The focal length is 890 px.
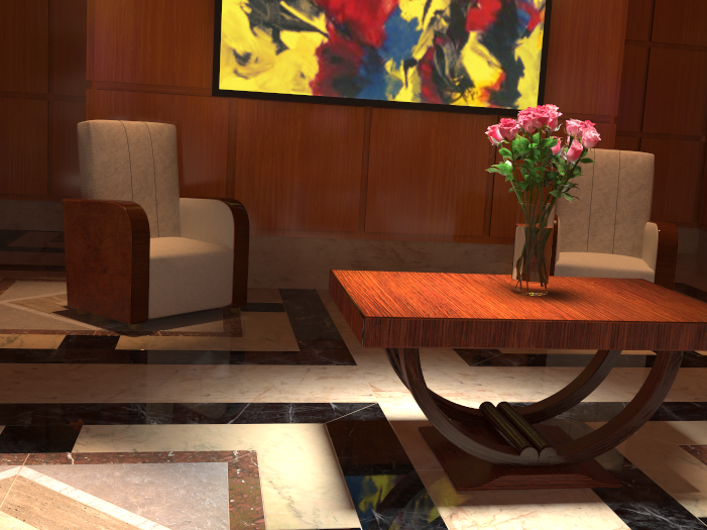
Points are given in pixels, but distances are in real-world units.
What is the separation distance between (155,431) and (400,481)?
85 centimetres

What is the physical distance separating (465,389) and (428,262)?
6.78 feet

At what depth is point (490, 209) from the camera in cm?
559

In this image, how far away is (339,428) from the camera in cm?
307

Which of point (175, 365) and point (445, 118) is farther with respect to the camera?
point (445, 118)

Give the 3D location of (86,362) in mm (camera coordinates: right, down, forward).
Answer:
(-1086, 398, 3705)

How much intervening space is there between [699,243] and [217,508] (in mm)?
6880

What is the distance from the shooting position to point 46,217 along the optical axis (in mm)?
7344

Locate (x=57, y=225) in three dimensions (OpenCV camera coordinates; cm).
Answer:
(-239, -32, 737)

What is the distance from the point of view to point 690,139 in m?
8.04

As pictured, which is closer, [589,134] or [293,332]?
[589,134]

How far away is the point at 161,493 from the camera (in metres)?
2.50

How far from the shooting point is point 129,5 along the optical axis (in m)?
5.05

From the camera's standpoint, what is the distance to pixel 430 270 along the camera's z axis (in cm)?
561

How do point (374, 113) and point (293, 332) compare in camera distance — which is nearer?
point (293, 332)

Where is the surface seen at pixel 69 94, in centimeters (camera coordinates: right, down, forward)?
(-224, -135, 717)

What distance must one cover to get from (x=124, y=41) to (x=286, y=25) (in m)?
0.91

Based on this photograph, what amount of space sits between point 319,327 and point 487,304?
6.56 ft

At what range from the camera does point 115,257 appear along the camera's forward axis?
4228 millimetres

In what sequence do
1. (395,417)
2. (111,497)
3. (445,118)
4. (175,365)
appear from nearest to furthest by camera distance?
(111,497) < (395,417) < (175,365) < (445,118)

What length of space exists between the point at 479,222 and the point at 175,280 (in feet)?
6.80

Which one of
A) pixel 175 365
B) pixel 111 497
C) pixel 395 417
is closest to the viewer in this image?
pixel 111 497

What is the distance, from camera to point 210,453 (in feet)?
9.18
